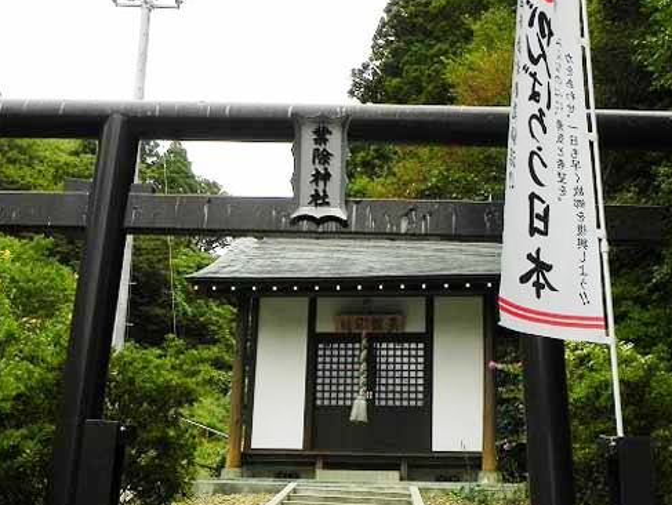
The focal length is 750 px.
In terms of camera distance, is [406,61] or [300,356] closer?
[300,356]

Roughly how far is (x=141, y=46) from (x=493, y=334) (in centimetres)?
1012

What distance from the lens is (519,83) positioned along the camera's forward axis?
4.14 meters

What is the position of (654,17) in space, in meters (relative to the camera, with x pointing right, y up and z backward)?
(4.86, 3.58, -11.50)

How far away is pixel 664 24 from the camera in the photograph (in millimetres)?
11615

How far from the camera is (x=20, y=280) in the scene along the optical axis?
17.8 metres

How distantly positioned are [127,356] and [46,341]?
0.69m

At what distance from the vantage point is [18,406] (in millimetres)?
5764

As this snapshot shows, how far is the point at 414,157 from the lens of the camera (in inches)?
902

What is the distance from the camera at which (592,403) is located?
782 cm

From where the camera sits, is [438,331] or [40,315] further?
[40,315]

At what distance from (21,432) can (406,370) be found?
920 cm

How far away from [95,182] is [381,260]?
9.89 m

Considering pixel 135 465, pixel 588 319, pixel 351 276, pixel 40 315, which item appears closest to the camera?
pixel 588 319

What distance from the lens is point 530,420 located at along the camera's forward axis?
446 centimetres

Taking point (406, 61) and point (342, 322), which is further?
point (406, 61)

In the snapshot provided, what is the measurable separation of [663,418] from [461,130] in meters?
4.26

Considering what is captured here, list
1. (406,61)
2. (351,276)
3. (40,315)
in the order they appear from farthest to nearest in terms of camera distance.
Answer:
(406,61)
(40,315)
(351,276)

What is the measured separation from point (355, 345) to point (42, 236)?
1475 cm

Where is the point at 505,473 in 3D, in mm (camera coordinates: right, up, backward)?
(3055, -3987, -13342)

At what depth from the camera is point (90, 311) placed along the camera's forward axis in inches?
187

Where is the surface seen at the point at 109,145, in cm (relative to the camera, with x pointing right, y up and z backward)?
(-154, 73, -512)

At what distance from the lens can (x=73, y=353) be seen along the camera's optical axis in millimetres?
4655
